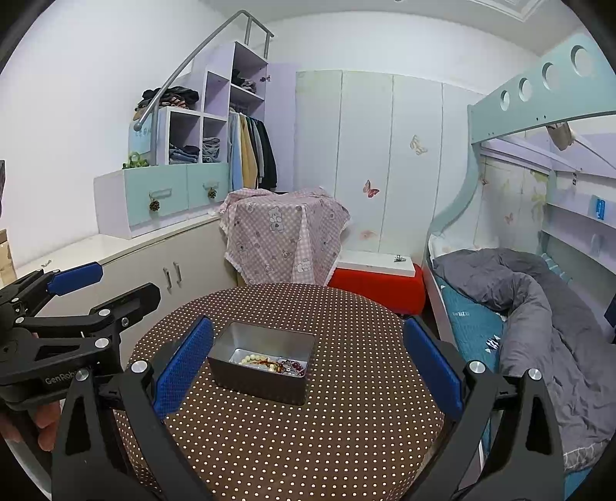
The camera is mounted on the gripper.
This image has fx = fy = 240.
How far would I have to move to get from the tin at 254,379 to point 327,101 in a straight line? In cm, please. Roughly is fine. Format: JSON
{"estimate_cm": 184}
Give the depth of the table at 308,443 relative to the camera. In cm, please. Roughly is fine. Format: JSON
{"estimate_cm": 22}
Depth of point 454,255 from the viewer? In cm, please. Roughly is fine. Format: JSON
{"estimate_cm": 134}
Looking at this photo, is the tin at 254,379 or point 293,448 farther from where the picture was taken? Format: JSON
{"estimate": "tin at 254,379"}
